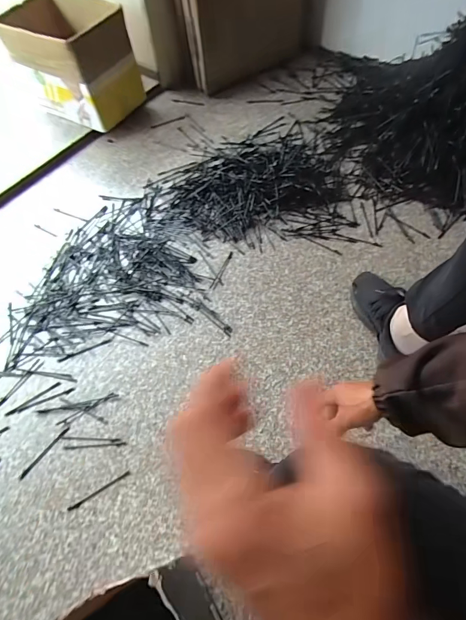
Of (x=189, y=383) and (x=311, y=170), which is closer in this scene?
(x=189, y=383)

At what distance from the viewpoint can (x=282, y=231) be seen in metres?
0.884

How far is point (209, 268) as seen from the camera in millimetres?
847

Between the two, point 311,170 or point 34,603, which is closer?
point 34,603

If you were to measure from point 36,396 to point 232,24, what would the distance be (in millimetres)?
1196

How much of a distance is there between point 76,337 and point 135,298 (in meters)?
0.150

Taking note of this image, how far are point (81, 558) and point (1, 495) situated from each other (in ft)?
0.610

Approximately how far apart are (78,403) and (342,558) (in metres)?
0.681

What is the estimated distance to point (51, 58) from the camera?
0.950 m

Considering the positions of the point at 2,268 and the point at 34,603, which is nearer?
the point at 34,603

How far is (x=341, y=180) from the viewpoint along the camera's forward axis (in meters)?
0.948

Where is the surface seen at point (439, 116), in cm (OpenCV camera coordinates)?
(49.8, -46.4, 87.4)

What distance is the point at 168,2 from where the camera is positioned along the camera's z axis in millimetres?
1049

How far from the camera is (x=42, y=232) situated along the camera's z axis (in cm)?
93.3

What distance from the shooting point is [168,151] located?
1060 mm

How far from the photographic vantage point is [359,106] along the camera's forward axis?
105.7 cm

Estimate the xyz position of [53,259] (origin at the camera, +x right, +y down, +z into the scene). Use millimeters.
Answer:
(-441, -124, 889)

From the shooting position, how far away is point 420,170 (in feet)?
3.049

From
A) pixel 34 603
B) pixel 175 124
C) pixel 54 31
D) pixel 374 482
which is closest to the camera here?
pixel 374 482

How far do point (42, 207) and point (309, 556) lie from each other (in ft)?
3.490

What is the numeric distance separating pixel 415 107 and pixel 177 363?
0.864 meters

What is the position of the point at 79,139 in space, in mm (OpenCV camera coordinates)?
(-463, -514, 1104)

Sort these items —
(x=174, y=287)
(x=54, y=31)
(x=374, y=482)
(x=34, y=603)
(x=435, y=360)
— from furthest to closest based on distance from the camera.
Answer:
(x=54, y=31) → (x=174, y=287) → (x=34, y=603) → (x=435, y=360) → (x=374, y=482)
